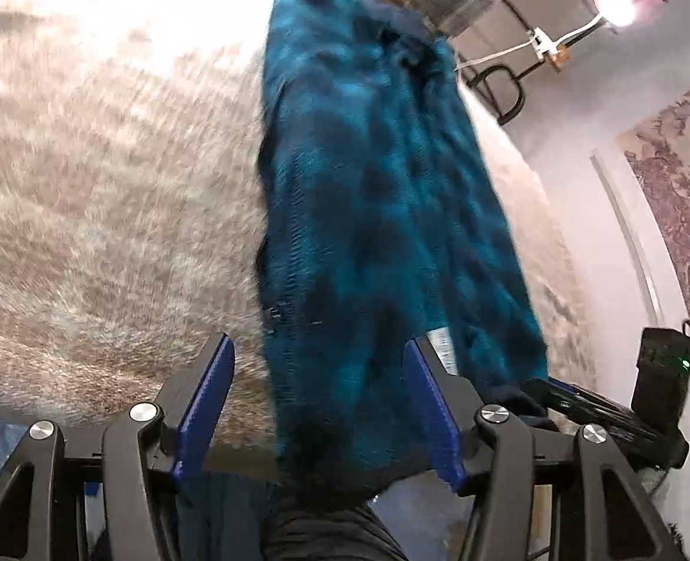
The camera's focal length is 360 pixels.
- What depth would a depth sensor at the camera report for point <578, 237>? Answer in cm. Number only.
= 119.4
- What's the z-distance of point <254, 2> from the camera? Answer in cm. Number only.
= 27.1
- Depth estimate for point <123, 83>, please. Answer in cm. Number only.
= 15.9
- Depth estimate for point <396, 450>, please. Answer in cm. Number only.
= 15.2
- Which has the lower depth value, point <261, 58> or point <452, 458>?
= point <452, 458>
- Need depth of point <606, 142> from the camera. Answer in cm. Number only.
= 113.4
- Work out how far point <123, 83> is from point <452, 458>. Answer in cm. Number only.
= 23.2
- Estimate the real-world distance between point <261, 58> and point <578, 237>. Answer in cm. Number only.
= 136.1
